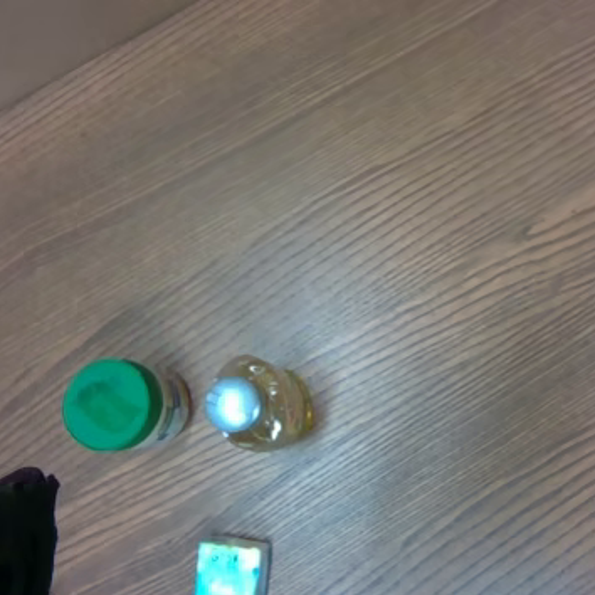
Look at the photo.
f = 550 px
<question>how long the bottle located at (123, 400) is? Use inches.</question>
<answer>3.8</answer>
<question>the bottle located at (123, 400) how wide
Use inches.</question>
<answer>2.5</answer>
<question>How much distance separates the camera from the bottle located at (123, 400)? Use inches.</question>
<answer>15.2</answer>
